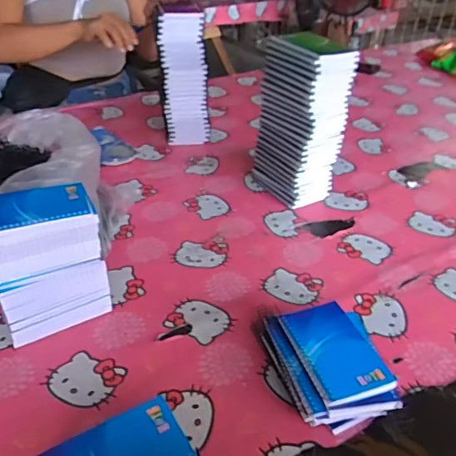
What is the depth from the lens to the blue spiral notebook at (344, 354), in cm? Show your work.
Opposite edges: (312, 307), (365, 398)
Real size parallel to the image plane ~ 12.1 cm
Size in the image = sqrt((365 - 312)**2 + (398 - 307)**2) = 105 px
Focal length ~ 480 px
Distance = focal length * real size / size in the image = 480 * 12.1 / 105 = 55.3 cm
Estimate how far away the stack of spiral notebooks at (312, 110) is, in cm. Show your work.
Opposite edges: (315, 34), (284, 204)
Real size parallel to the image plane ~ 31.3 cm
Size in the image = sqrt((315 - 284)**2 + (204 - 34)**2) = 173 px
Distance = focal length * real size / size in the image = 480 * 31.3 / 173 = 86.8 cm
